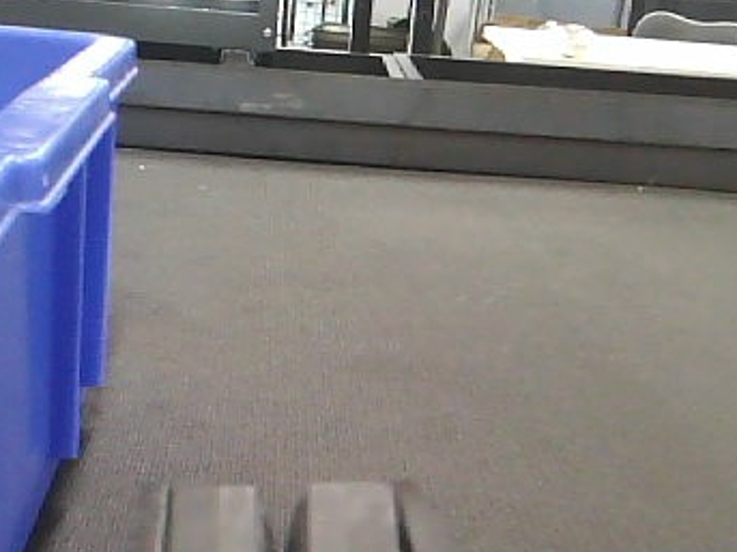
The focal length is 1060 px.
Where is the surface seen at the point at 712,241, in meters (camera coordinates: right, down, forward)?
(0.271, -0.028, 0.882)

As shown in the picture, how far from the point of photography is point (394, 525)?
103 mm

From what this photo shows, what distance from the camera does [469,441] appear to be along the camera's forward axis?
0.514 metres

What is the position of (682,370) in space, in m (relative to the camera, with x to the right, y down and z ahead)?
(0.176, 0.053, 0.624)

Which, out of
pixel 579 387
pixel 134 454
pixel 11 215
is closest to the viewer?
pixel 11 215

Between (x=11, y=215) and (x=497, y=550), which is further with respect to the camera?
(x=497, y=550)

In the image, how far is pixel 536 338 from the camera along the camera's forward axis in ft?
2.118

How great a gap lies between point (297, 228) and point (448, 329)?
199 mm

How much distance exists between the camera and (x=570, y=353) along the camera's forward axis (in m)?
0.630

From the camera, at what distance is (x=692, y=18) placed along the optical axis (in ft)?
10.569

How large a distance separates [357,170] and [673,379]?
0.443m

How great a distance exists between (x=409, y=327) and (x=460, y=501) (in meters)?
0.193

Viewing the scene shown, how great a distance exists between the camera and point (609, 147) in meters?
1.029

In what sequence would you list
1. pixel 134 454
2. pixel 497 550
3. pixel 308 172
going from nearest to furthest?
pixel 497 550
pixel 134 454
pixel 308 172

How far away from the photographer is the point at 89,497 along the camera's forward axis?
0.429 meters

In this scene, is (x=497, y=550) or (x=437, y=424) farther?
(x=437, y=424)

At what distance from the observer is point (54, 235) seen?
1.180 ft

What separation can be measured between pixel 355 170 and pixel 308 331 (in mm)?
390

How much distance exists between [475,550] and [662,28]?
2899 mm

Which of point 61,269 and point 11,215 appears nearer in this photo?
point 11,215

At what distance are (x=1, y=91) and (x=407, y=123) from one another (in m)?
0.582

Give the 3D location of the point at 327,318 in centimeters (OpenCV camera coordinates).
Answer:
(-2.5, 2.6, 64.0)

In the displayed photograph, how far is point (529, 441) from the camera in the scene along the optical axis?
1.708 ft
